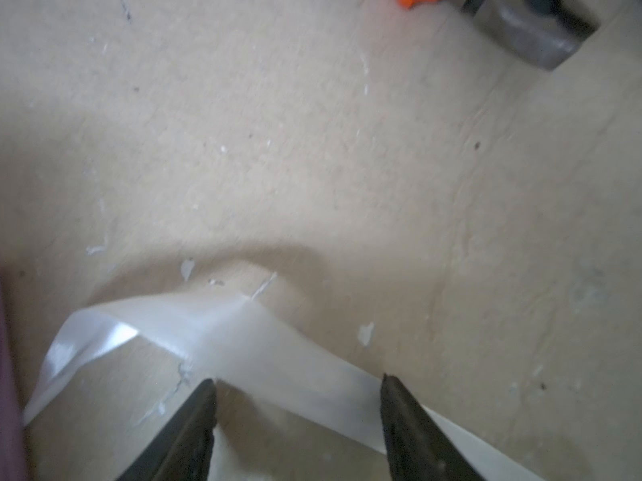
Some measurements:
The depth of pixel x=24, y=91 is 4.0 in.
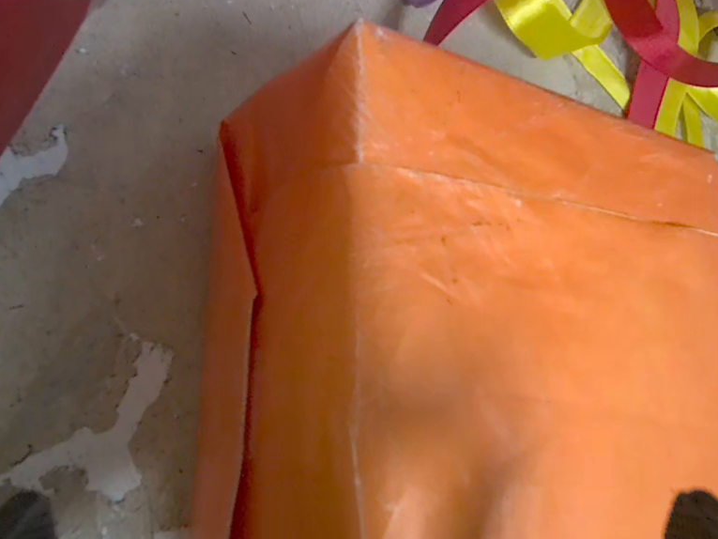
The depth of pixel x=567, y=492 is 4.9 in.
